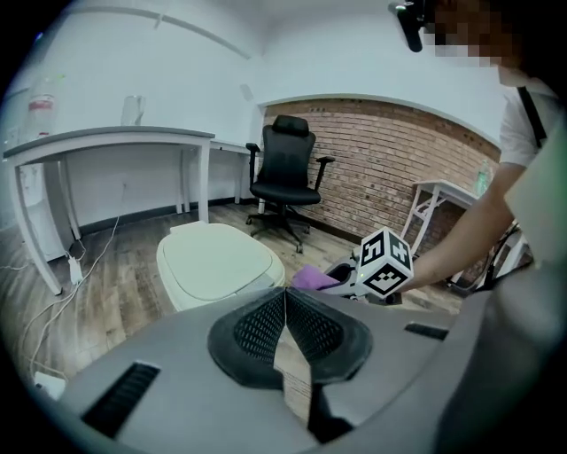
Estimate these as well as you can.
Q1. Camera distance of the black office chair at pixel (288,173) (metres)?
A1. The camera is 1.208 metres from the black office chair at pixel (288,173).

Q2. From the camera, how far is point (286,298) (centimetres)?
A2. Maybe 10.0 centimetres.

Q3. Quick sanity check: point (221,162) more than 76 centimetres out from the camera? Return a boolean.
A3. True

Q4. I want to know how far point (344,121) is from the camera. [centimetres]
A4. 107.2 centimetres or so.

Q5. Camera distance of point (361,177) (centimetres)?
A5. About 113.7 centimetres from the camera.

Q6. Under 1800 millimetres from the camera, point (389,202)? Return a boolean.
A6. True

